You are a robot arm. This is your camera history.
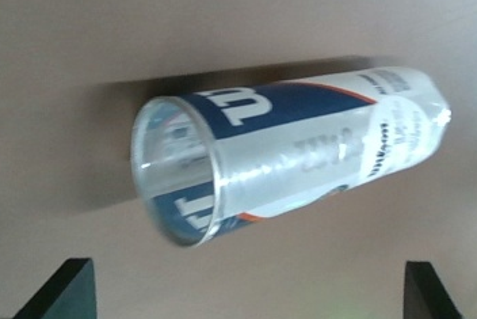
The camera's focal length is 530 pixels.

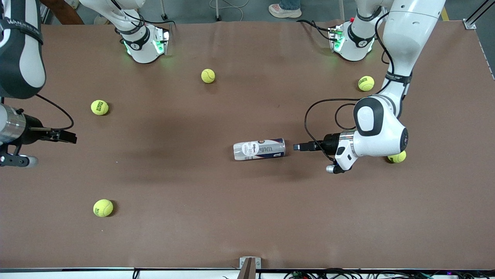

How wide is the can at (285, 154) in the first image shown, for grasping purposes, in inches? 2.7 inches
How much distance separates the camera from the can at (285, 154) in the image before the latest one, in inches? 10.6 inches
